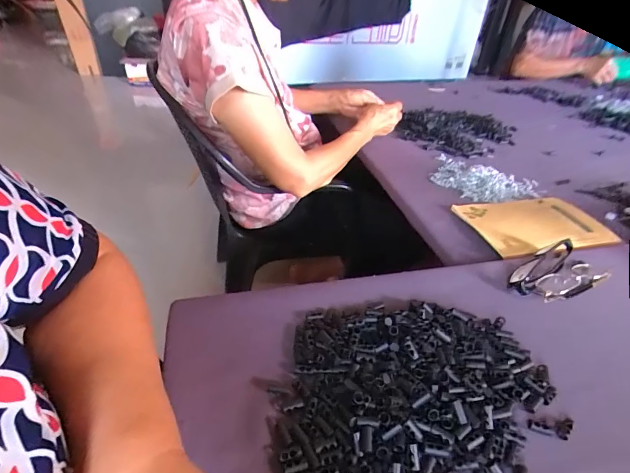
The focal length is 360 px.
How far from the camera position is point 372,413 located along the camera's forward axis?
30.0 cm

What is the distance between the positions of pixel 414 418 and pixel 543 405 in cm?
12.6

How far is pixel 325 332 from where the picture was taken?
0.36 meters

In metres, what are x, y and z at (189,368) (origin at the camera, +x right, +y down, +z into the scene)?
(-0.116, 0.122, 0.337)

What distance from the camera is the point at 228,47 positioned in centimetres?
53.5

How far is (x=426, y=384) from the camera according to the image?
12.71 inches

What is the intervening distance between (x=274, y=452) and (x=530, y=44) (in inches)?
68.43

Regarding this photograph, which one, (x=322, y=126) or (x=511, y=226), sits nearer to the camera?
(x=511, y=226)

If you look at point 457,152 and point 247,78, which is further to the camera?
point 457,152

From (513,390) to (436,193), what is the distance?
417 millimetres

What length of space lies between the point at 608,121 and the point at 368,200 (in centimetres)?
87.5

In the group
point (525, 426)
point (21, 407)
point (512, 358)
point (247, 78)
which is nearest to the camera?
point (21, 407)

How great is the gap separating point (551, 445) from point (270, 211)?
0.62 meters

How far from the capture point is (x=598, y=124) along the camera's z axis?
106.4 cm

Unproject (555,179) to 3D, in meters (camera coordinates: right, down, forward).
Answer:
(0.490, -0.117, 0.742)

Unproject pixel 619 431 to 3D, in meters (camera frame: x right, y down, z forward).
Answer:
(0.274, 0.175, 0.328)

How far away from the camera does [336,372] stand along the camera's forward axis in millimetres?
336

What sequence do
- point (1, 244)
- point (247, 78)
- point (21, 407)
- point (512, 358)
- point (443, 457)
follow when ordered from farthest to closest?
point (247, 78) > point (512, 358) > point (443, 457) > point (1, 244) > point (21, 407)

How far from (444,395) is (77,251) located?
316mm

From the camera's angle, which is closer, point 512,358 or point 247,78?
point 512,358

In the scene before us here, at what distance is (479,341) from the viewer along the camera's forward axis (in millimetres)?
369

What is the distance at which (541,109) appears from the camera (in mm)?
1253

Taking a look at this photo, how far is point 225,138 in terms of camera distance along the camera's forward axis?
69.3 centimetres
